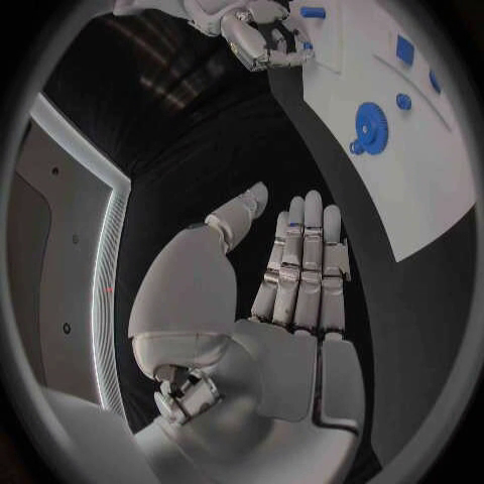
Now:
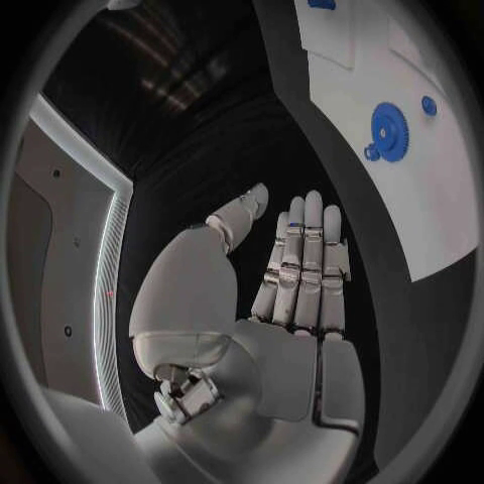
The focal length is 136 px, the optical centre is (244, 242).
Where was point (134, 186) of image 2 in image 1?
[132, 183]
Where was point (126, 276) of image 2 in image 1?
[124, 273]
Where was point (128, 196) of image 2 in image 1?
[126, 193]
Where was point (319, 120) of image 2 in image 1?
[311, 119]
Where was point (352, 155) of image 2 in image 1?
[340, 151]
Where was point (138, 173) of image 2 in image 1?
[136, 171]
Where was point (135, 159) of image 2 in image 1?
[133, 157]
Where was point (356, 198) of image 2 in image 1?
[346, 192]
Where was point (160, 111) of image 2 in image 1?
[159, 109]
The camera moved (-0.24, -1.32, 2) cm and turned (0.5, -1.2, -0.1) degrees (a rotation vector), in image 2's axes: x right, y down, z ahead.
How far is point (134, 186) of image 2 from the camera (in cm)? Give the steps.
In image 1: (132, 183)
Lens distortion: too large to triangulate
Depth ≈ 133.1 cm
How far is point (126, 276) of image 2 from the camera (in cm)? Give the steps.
In image 1: (124, 273)
Lens distortion: too large to triangulate
Depth ≈ 98.7 cm
